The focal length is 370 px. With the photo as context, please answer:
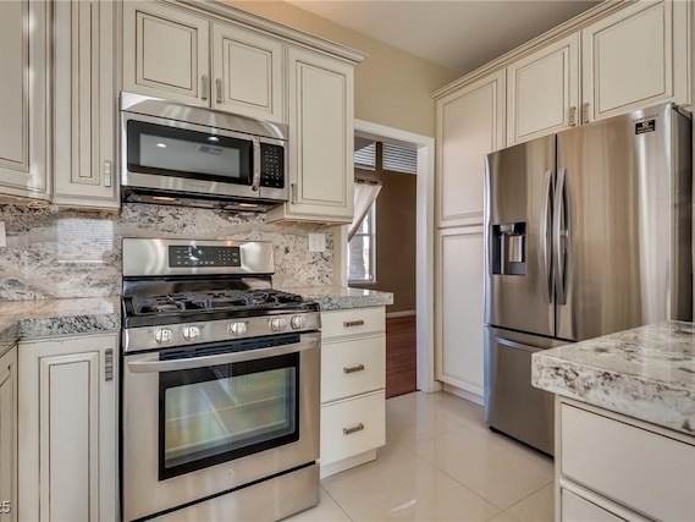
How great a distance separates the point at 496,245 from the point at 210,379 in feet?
6.26

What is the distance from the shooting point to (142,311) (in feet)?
4.52

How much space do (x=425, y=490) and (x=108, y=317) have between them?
165cm

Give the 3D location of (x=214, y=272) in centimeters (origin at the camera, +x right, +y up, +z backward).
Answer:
(-74, -6, -202)

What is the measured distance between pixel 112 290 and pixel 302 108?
140 cm

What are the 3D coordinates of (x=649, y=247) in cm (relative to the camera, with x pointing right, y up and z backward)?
(139, 6, -177)

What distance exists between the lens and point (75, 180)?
1.50 metres

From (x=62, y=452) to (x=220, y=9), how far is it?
1.99m

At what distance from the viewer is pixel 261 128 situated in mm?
1911

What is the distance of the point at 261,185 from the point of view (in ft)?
6.29

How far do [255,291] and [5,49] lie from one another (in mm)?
1346

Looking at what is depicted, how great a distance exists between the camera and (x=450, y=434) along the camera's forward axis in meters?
2.44

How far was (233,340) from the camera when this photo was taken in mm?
1483

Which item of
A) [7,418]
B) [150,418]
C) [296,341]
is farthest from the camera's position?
[296,341]

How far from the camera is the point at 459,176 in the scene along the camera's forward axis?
2990 mm

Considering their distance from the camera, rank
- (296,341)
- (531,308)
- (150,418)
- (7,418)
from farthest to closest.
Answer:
(531,308)
(296,341)
(150,418)
(7,418)

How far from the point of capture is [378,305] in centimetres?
203

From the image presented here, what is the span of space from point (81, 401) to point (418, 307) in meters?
2.53

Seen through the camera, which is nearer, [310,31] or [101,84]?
[101,84]

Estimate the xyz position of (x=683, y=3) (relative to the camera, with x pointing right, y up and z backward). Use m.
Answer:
(1.61, 1.24, -1.85)

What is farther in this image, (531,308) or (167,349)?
(531,308)

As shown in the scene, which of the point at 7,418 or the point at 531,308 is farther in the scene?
the point at 531,308

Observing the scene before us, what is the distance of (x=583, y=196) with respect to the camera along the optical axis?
1994 mm
